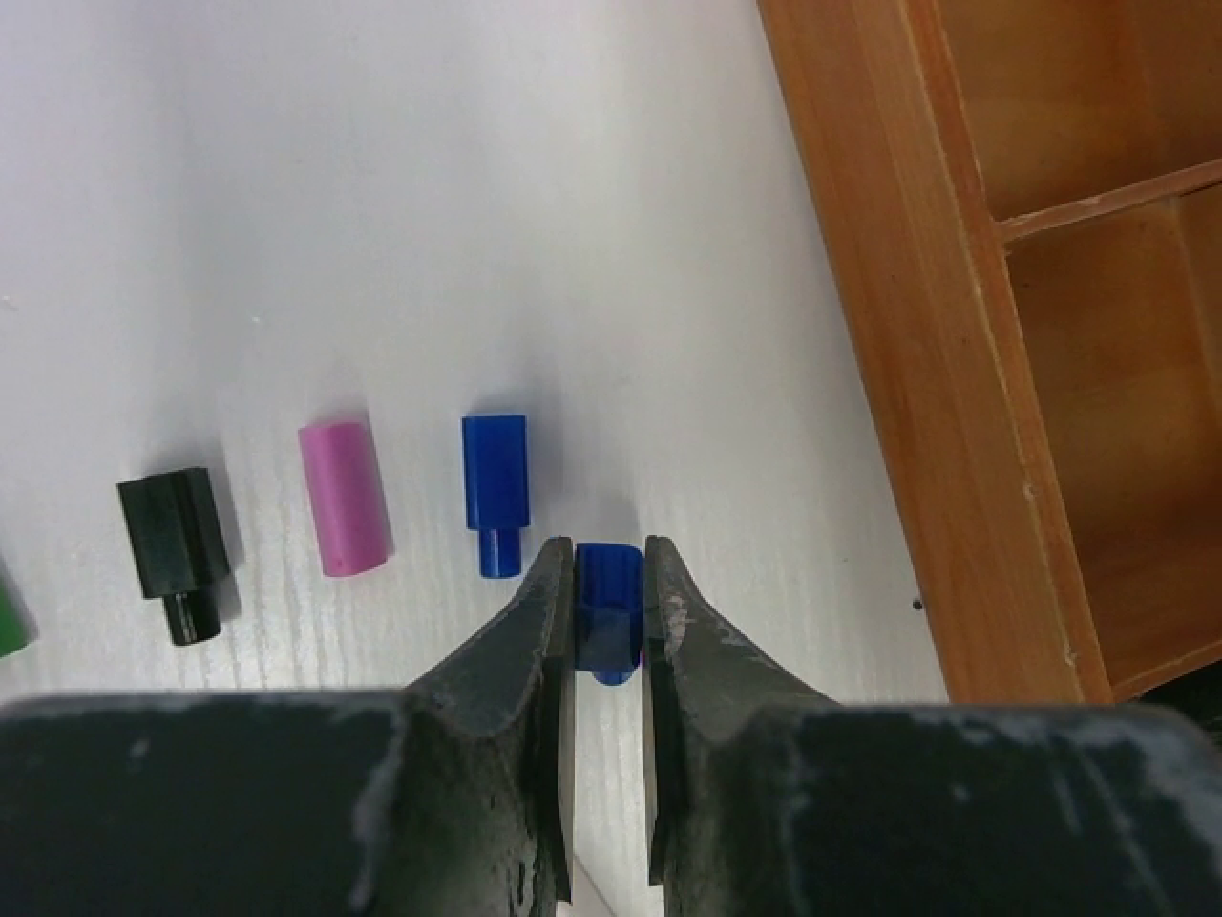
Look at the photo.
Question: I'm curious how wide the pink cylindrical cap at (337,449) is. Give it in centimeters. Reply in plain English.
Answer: A grasp on the pink cylindrical cap at (337,449) requires a jaw opening of about 1.3 cm.

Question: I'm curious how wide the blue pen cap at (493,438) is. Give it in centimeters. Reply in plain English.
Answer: A grasp on the blue pen cap at (493,438) requires a jaw opening of about 1.2 cm.

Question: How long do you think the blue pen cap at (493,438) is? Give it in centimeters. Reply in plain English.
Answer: At full length, the blue pen cap at (493,438) measures close to 3.3 cm.

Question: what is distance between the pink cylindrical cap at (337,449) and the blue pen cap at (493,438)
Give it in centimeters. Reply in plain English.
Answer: A string stretched from the pink cylindrical cap at (337,449) to the blue pen cap at (493,438) would measure 3.1 cm.

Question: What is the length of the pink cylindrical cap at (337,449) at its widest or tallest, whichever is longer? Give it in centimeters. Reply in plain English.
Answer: From one end to the other, the pink cylindrical cap at (337,449) is roughly 3.0 cm.

